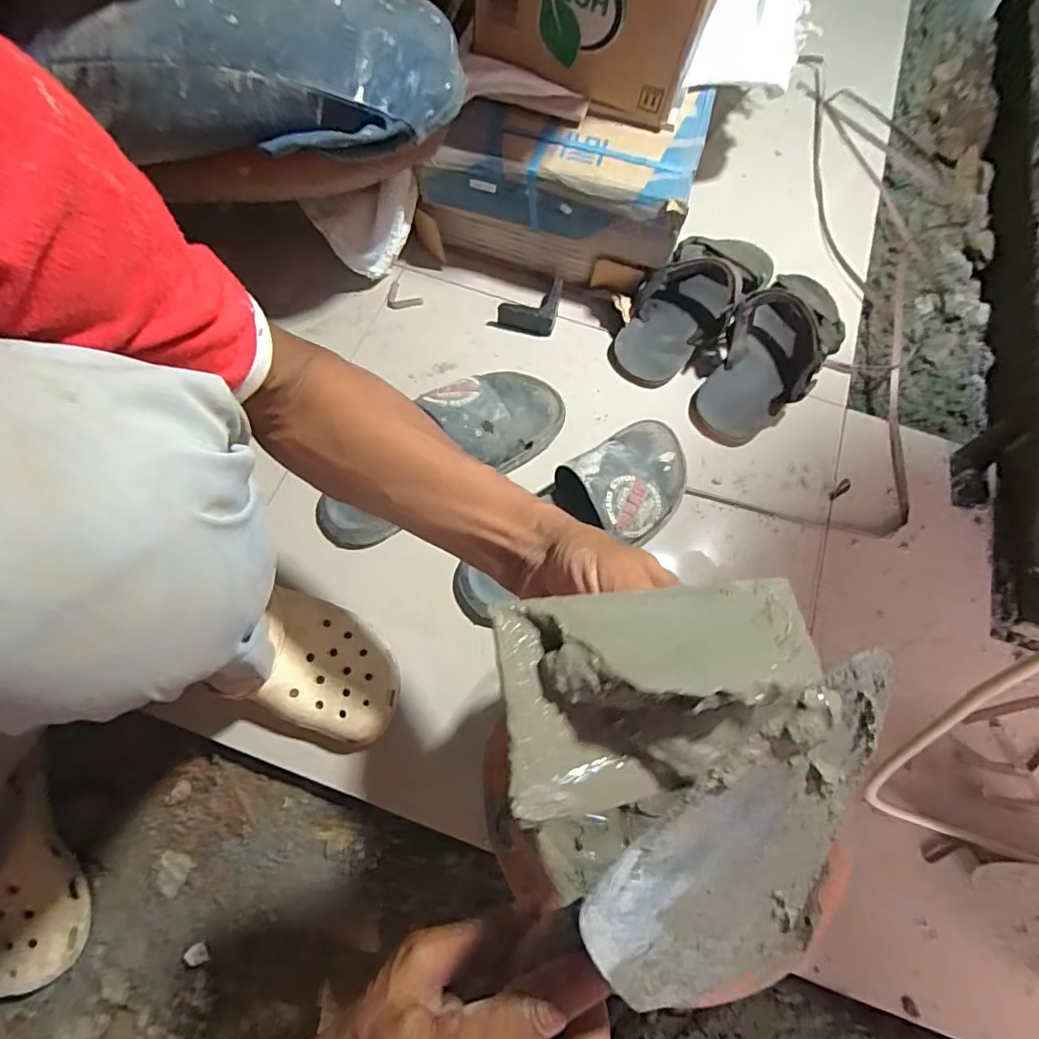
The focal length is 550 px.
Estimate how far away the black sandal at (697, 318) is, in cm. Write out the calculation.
Opposite edges: (744, 241), (626, 379)
Physical size ≈ 23.1 cm
Size in pixels = sqrt((744 - 626)^2 + (379 - 241)^2) = 182 px
Depth = focal length * physical size / size in pixels = 550 * 23.1 / 182 = 69.8 cm
